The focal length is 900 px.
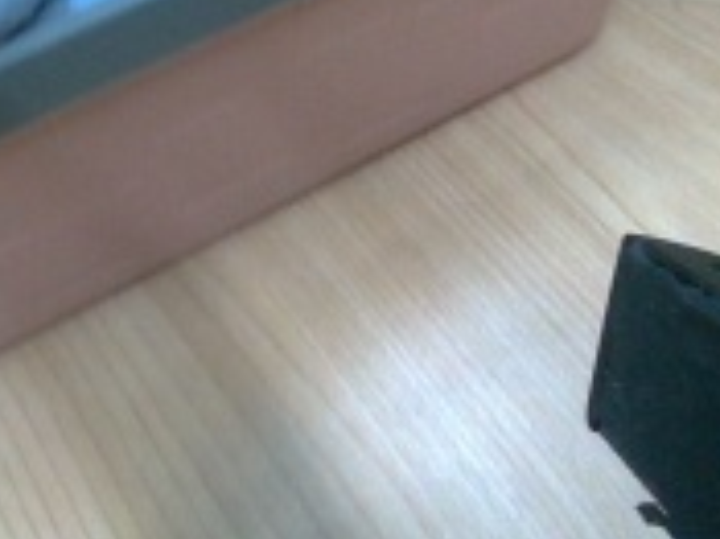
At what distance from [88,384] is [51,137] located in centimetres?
6.8

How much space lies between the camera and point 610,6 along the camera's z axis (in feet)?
0.892

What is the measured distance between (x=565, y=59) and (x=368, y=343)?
105 millimetres

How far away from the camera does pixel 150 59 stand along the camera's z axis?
153 mm

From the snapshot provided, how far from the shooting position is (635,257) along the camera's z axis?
0.317ft

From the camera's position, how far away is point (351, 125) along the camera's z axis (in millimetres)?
218

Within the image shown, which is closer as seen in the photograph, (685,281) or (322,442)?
(685,281)

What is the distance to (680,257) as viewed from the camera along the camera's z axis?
0.095m

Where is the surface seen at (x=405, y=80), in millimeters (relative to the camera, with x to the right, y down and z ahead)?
(10, -45, 217)

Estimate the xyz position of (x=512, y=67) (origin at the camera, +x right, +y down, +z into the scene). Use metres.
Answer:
(0.038, -0.053, 0.244)

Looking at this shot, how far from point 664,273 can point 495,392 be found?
0.372 feet

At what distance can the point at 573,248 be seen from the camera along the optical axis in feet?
0.738

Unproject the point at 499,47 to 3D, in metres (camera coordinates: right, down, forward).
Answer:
(0.033, -0.055, 0.232)

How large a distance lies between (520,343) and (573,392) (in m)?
0.015

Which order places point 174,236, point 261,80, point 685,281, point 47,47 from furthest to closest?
point 174,236 → point 261,80 → point 47,47 → point 685,281

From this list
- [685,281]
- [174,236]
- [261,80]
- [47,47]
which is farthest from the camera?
[174,236]

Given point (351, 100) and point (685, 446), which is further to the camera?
point (351, 100)

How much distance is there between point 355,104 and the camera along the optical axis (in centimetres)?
21.2

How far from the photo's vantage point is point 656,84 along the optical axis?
0.254 meters

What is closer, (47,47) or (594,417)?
(594,417)

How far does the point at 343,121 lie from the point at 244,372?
6.3cm

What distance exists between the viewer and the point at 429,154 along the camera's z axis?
0.790ft

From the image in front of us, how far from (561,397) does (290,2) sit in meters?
0.101
